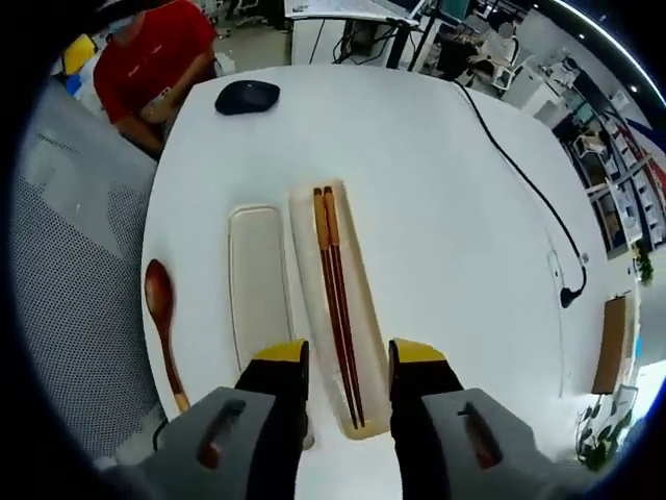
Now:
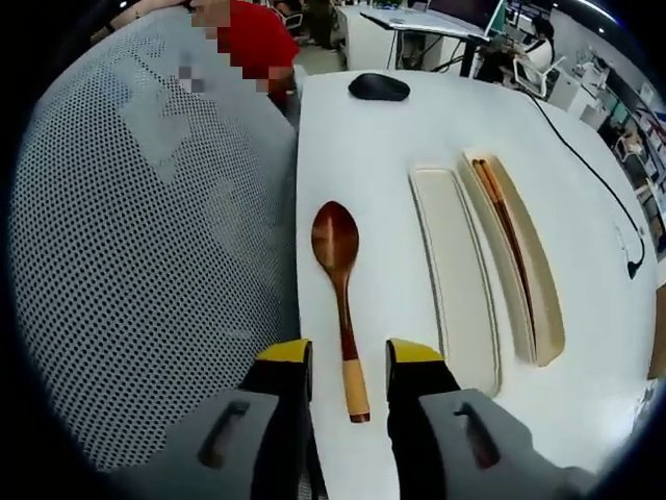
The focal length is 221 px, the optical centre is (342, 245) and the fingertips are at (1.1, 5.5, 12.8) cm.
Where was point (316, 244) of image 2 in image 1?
[145, 298]
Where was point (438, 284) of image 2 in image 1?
[238, 346]
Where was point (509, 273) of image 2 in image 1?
[322, 336]
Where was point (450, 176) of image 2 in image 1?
[275, 216]
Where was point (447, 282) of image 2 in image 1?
[248, 342]
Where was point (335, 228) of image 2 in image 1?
[154, 286]
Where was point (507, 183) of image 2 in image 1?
[349, 218]
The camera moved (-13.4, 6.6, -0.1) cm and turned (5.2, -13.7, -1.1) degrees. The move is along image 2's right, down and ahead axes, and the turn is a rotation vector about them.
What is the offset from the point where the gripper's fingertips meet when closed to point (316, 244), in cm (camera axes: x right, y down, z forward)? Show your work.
Same point in image 1: (145, 298)
Lens distortion: too large to triangulate
Depth by eye ~ 18.5 cm
Right of the camera = (x - centre x) * depth / focal length = (316 - 342) * 18.5 / 221 = -2.2 cm
Down from the camera = (y - centre y) * depth / focal length = (244 - 245) * 18.5 / 221 = -0.1 cm
Offset = (right, down, depth) - fingertips = (-2.2, -0.1, 18.5) - (1.1, 5.5, 12.8) = (-3.3, -5.6, 5.7) cm
Is that point where the fingertips would close? no
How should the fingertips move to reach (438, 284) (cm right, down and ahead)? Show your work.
Same point in image 1: (238, 346)
Lens distortion: too large to triangulate
Depth by eye ~ 17.2 cm
Right of the camera ~ 8.1 cm
Down from the camera ~ 3.4 cm
Offset = (right, down, depth) - fingertips = (8.1, 3.4, 17.2) - (1.1, 5.5, 12.8) = (7.0, -2.1, 4.4) cm
Is that point where the fingertips would close? no
